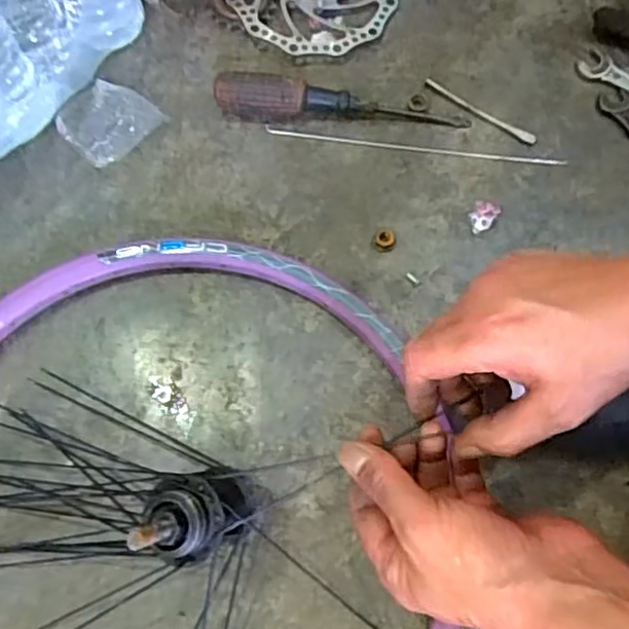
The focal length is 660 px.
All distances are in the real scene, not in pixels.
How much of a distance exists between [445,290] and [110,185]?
0.291m

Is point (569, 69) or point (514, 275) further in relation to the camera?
point (569, 69)

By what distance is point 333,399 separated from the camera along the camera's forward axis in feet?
1.645

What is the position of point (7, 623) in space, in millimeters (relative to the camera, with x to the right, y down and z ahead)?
(-214, 215, 459)

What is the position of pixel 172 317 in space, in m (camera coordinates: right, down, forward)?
(-0.113, 0.002, 0.521)

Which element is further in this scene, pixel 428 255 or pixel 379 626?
pixel 428 255

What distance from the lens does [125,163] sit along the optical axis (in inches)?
21.87

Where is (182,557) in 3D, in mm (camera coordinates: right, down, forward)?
(-73, 134, 362)

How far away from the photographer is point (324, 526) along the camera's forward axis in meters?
0.475

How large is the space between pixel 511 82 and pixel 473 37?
0.181 feet

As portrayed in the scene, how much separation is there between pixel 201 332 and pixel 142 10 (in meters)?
0.294

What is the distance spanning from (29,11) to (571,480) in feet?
1.768

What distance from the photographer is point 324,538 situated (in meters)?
0.472

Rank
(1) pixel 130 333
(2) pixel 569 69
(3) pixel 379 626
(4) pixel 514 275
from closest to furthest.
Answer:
(4) pixel 514 275
(3) pixel 379 626
(1) pixel 130 333
(2) pixel 569 69

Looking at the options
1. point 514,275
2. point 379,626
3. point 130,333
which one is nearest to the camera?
point 514,275

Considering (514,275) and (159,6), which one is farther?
(159,6)

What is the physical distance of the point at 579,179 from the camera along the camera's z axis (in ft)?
1.795

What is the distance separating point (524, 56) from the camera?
0.585 meters

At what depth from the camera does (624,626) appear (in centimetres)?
26.5

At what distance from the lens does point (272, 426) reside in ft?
1.626

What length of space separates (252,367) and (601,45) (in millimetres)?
415

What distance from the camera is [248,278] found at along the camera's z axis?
20.64 inches
